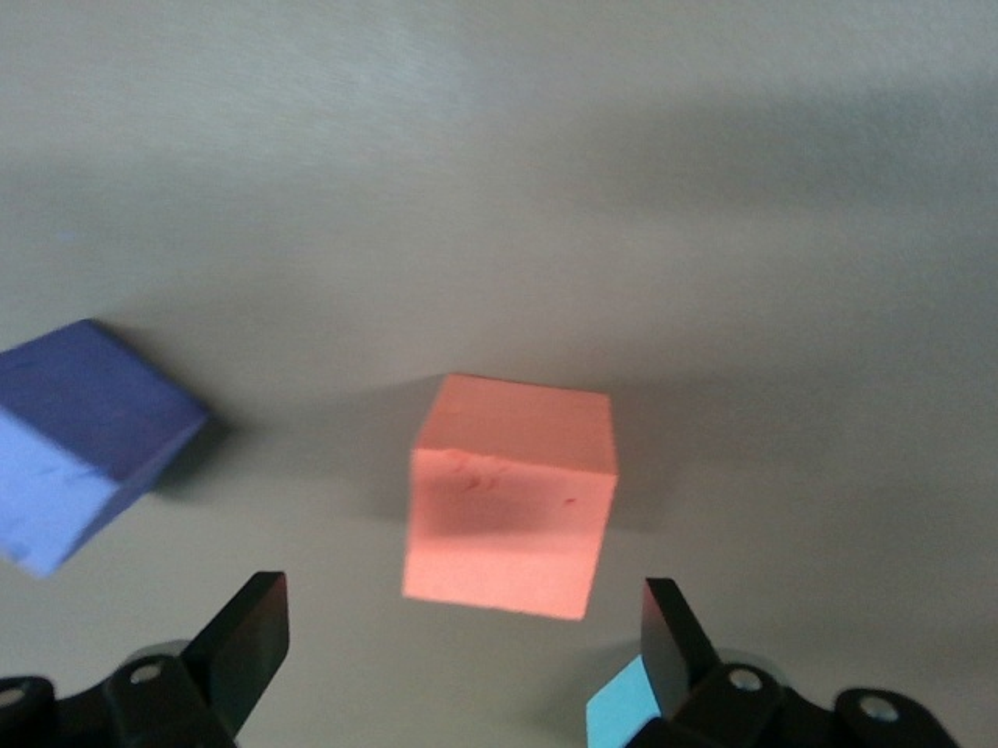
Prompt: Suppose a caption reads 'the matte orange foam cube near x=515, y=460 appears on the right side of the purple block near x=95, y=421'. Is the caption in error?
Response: No

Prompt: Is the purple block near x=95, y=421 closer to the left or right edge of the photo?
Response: Left

